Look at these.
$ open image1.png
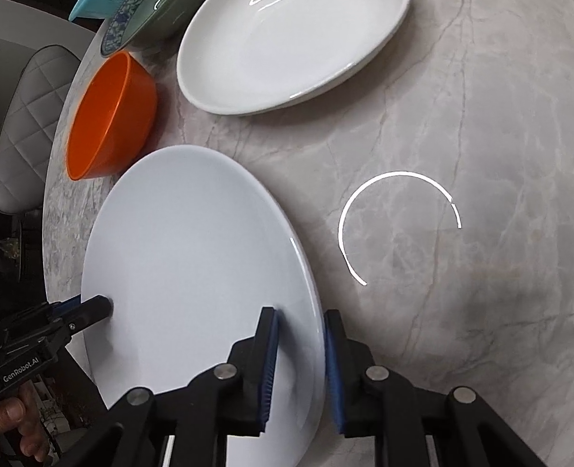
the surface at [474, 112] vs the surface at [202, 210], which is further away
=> The surface at [202, 210] is further.
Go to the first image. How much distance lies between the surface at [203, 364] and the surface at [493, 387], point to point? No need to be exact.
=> Estimated: 0.15 metres.
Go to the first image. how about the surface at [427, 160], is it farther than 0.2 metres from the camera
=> no
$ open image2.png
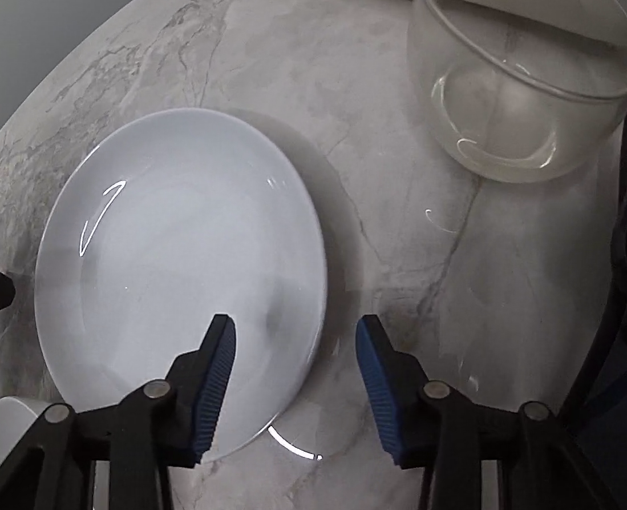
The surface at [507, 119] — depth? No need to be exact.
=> The depth is 0.14 metres.
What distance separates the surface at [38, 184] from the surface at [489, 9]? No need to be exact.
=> ~0.34 metres
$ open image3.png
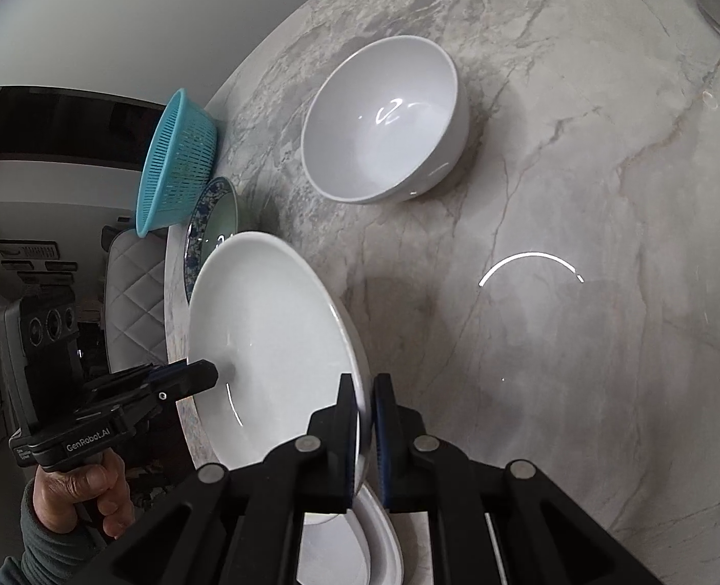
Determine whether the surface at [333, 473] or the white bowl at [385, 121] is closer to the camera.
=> The surface at [333, 473] is closer to the camera.
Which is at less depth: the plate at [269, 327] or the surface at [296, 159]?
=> The plate at [269, 327], I think.
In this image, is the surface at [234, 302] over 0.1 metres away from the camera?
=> yes
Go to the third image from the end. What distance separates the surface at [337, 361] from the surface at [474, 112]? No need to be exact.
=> They're about 0.12 metres apart.
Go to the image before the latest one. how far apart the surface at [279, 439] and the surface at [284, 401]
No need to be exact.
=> It comes to 0.02 metres.
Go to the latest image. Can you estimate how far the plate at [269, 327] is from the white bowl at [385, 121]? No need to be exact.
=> 0.16 metres or so.
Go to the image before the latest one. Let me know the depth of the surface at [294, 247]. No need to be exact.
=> Depth: 0.15 metres.
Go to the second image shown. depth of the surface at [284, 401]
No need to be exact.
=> It's 0.14 metres away.
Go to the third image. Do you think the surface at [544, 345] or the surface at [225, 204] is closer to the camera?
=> The surface at [544, 345], it seems.
